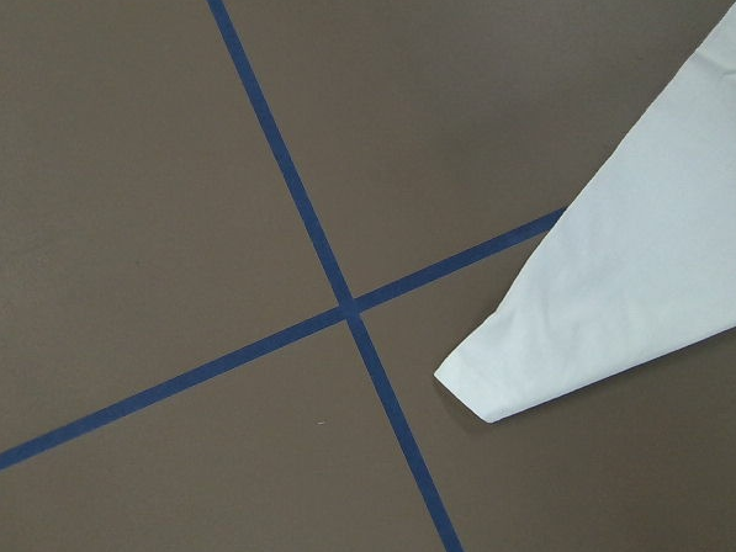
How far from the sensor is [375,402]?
36.5cm

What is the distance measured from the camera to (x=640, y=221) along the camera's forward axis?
0.380 meters

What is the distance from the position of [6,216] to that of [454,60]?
31.9 centimetres

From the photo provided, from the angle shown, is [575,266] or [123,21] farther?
[123,21]

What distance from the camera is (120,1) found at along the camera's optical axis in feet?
1.329

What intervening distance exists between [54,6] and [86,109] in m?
0.081

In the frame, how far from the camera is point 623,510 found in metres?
0.355

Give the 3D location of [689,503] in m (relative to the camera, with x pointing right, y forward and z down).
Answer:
(0.202, 0.356, 0.143)

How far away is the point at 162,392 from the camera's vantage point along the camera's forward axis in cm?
36.6

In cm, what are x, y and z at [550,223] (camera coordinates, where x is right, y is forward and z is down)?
(12.2, 38.2, -3.5)

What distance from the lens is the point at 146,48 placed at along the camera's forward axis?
40.0cm

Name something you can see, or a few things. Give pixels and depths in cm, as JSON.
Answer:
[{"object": "cuff", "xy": [496, 389], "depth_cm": 35.8}]

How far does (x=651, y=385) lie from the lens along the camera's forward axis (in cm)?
36.7

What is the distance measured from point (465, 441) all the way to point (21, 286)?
30.4 centimetres

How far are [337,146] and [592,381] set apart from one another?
0.741 ft

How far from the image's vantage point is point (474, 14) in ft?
1.324

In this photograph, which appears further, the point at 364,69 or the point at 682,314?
the point at 364,69
